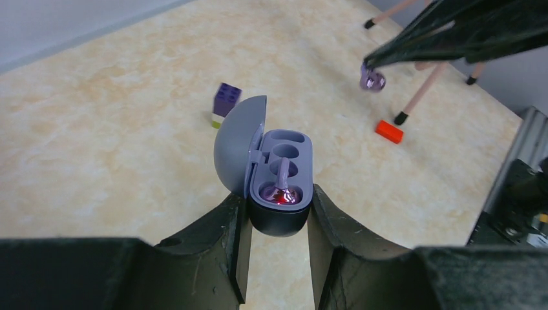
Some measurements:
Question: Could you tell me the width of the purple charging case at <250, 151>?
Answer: roughly 5.8 centimeters

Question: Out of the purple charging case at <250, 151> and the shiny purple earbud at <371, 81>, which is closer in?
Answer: The purple charging case is nearer the lens.

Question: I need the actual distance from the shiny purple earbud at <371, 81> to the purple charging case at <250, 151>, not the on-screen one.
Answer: 15.6 centimeters

